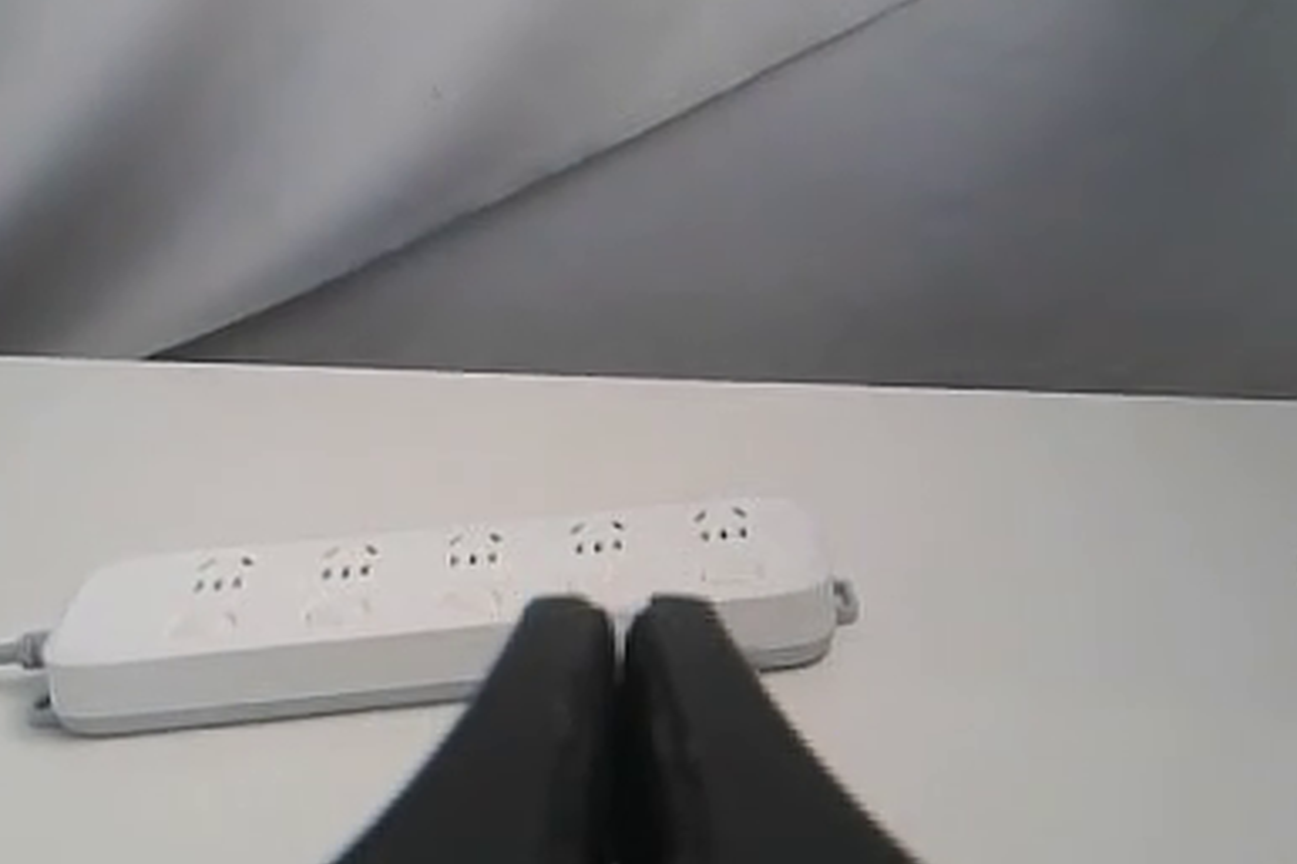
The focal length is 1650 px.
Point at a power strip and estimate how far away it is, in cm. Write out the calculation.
Pixel: (425, 603)
Edges: (46, 654), (835, 575)
Size in pixels = √((835 - 46)² + (654 - 575)²) = 793 px
True size ≈ 24.6 cm
Depth = focal length × true size / size in pixels = 1650 × 24.6 / 793 = 51.2 cm
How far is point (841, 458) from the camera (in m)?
0.649
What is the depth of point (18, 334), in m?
1.111
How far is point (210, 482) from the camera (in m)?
0.683
